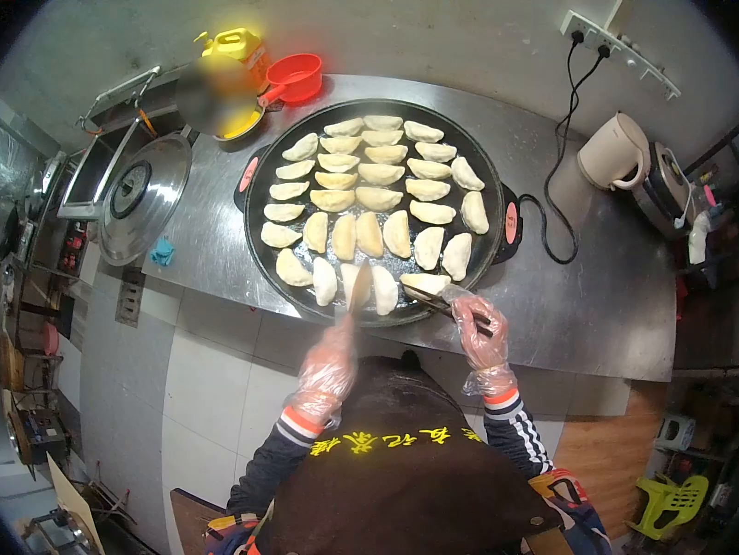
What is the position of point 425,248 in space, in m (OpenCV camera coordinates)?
(0.112, -0.059, 0.559)

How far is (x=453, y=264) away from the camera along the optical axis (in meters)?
0.550

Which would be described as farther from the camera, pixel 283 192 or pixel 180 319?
pixel 180 319

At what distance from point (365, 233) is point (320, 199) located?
0.125 m

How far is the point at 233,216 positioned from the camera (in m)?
0.660

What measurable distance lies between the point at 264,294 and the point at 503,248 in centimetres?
52.7

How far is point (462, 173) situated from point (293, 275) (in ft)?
1.404

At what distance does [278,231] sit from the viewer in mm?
575

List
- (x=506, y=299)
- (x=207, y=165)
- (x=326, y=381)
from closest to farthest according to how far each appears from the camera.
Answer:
(x=326, y=381), (x=506, y=299), (x=207, y=165)

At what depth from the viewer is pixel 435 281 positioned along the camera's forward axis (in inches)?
20.84

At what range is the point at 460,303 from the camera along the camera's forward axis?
371 mm

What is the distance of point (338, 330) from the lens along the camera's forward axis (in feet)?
1.300

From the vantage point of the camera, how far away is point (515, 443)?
0.315m

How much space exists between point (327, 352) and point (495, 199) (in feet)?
1.474

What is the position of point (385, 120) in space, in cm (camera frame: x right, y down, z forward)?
(3.9, -38.3, 61.7)

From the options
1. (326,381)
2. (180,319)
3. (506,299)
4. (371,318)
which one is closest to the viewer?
(326,381)

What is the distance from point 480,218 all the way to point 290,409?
0.504 metres

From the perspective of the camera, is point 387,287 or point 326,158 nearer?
point 387,287

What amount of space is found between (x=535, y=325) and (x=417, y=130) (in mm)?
543

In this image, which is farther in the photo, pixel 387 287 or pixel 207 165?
pixel 207 165

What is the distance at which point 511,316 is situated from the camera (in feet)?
1.940

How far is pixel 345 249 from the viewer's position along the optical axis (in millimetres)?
557

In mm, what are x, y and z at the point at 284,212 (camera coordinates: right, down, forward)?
(-183, -142, 582)
